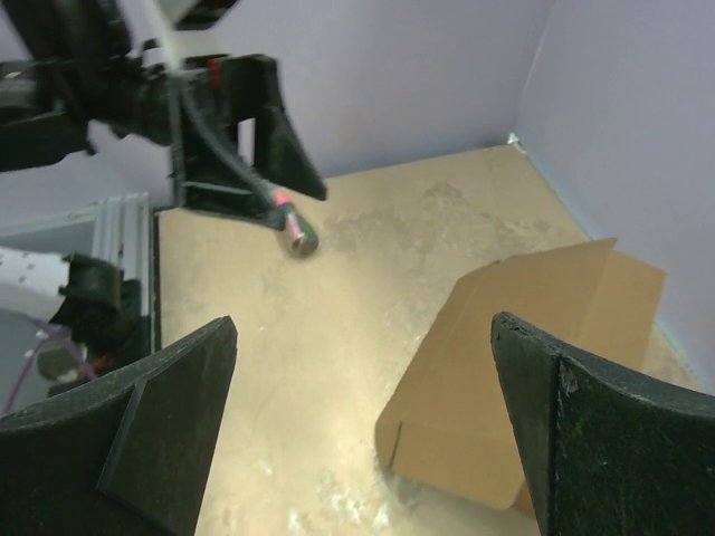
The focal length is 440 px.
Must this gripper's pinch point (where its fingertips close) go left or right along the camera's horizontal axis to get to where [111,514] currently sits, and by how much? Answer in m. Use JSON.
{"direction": "left", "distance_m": 0.044}

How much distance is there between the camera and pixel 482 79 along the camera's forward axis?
0.803 meters

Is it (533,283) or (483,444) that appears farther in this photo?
(533,283)

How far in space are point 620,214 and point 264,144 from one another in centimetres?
58.2

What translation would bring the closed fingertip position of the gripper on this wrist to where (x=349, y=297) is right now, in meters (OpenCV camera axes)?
(-0.023, 0.021, 0.527)

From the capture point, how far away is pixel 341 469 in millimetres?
531

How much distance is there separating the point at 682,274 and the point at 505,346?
615 millimetres

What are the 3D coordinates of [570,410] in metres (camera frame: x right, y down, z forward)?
(0.044, 0.029, 0.093)

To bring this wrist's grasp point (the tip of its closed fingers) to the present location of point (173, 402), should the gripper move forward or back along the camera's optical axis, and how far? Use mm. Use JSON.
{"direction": "back", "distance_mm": 49}

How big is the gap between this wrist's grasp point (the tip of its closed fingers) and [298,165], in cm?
25.8

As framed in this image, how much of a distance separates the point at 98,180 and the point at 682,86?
886 millimetres

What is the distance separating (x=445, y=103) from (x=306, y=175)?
0.540 metres

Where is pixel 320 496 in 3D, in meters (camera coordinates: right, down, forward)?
(-0.053, 0.263, 0.514)

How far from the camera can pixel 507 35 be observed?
74.5 centimetres

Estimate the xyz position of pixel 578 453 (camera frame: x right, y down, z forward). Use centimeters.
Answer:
(4.4, 3.7, 9.0)

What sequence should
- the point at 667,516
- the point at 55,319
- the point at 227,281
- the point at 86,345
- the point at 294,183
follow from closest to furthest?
the point at 667,516 < the point at 294,183 < the point at 55,319 < the point at 86,345 < the point at 227,281

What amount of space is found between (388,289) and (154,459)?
1.966ft

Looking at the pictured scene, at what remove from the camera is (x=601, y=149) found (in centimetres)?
69.7

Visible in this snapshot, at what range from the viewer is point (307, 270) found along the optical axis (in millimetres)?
706

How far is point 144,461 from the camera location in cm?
8.8

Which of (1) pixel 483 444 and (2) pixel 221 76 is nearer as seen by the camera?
(2) pixel 221 76

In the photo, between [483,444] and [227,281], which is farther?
[227,281]

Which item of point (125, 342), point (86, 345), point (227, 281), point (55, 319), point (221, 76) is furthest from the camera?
point (227, 281)

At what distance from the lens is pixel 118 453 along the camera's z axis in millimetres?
79

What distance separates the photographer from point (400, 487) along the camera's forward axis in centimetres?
52.0

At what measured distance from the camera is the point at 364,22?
660 mm

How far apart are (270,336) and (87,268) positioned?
0.248 meters
